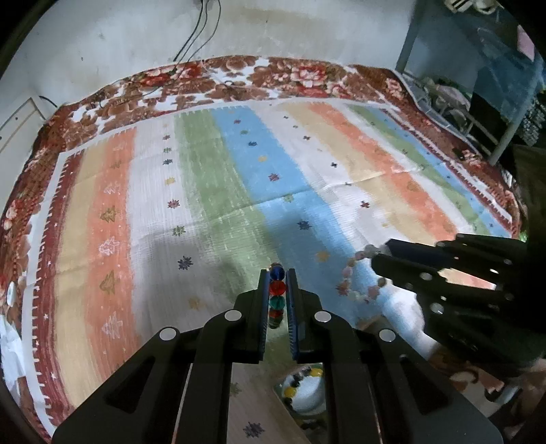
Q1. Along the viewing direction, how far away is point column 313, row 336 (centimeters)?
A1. 7.2

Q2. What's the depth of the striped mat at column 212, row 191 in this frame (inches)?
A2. 13.9

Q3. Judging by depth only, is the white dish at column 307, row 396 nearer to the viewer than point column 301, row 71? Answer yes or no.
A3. Yes.

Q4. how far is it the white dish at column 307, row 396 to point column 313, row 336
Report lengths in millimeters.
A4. 199

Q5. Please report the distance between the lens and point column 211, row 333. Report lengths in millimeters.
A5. 67

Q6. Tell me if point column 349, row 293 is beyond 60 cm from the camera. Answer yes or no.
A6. No.

